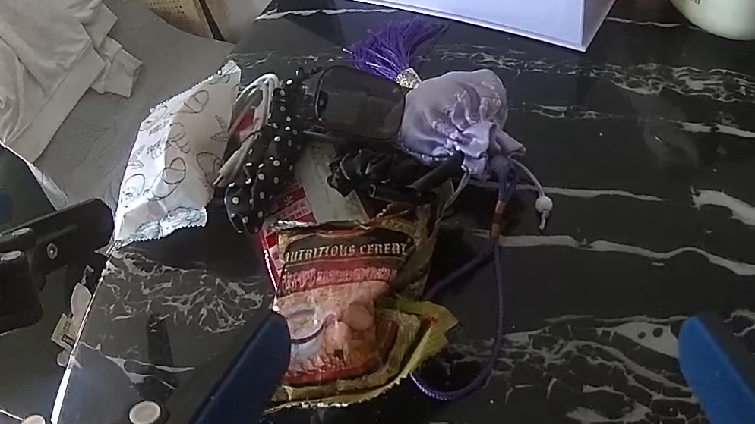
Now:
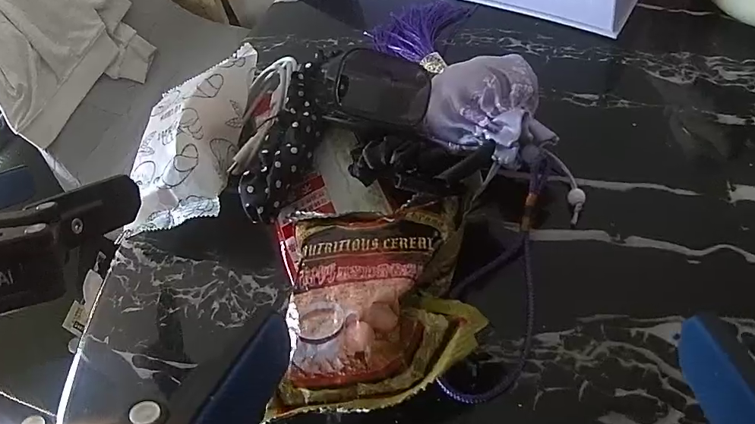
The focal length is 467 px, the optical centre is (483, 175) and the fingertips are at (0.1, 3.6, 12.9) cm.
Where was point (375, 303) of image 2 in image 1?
[351, 304]
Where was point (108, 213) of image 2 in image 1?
[82, 236]
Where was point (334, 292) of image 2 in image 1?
[314, 295]
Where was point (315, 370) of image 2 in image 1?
[297, 368]
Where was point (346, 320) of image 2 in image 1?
[326, 320]
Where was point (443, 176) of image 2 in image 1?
[415, 185]
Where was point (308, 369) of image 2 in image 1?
[291, 367]
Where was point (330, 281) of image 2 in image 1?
[310, 284]
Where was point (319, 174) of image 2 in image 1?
[300, 186]
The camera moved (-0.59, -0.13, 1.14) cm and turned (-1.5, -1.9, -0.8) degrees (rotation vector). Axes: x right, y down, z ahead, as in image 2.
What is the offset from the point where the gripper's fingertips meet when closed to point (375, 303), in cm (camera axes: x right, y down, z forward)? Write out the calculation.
Same point in image 1: (351, 304)
Lens distortion: too large to triangulate
Estimated depth ~ 14.3 cm
Right of the camera ~ -3.5 cm
Down from the camera ~ 4.1 cm
Offset = (right, down, depth) - fingertips = (-3.5, 4.1, 14.3) - (0.1, 3.6, 12.9) = (-3.6, 0.5, 1.4) cm
Would the fingertips close on that exact spot? maybe
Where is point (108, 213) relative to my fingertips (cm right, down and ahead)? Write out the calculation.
Same point in image 1: (82, 236)
Lens distortion: too large to triangulate
Estimated depth ~ 12.7 cm
Right of the camera ~ -13.5 cm
Down from the camera ~ 1.4 cm
Offset = (right, down, depth) - fingertips = (-13.5, 1.4, 12.7) - (0.1, 3.6, 12.9) = (-13.6, -2.2, -0.2) cm
Would the fingertips close on that exact spot? no
